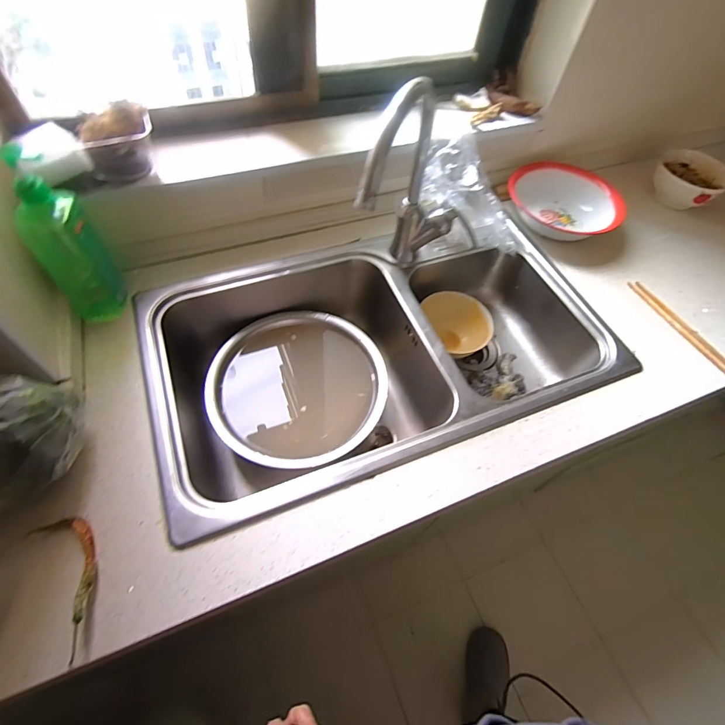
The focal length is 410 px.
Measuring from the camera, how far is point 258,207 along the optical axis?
2.465 ft

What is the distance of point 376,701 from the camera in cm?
99.1

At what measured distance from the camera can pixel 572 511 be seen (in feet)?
4.238

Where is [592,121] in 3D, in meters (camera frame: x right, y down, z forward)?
(0.763, -0.800, 1.369)

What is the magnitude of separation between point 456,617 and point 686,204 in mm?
1162

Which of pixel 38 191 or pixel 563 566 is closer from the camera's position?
pixel 38 191

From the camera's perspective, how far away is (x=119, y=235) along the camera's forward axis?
25.37 inches

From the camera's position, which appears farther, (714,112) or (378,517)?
(714,112)

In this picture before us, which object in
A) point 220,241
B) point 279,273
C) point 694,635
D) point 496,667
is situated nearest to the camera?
point 220,241

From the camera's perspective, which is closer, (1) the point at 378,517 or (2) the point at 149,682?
(1) the point at 378,517

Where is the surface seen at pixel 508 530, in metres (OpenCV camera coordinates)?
(0.452, 0.518, 1.273)

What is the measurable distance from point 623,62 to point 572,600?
1633 millimetres

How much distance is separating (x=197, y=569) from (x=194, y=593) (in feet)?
0.080

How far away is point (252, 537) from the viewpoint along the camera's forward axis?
0.511 m

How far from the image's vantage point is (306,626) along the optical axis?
3.321 feet

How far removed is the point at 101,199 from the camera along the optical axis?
615 mm

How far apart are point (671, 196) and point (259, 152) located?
2.844ft

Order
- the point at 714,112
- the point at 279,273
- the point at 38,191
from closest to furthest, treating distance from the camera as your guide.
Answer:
1. the point at 38,191
2. the point at 279,273
3. the point at 714,112

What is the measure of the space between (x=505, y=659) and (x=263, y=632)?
61.8 cm

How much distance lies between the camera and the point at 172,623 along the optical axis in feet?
1.484

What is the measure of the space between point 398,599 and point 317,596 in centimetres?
23.3

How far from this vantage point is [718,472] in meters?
1.350

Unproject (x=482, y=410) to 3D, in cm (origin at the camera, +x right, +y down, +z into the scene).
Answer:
(18.6, 7.4, 64.1)
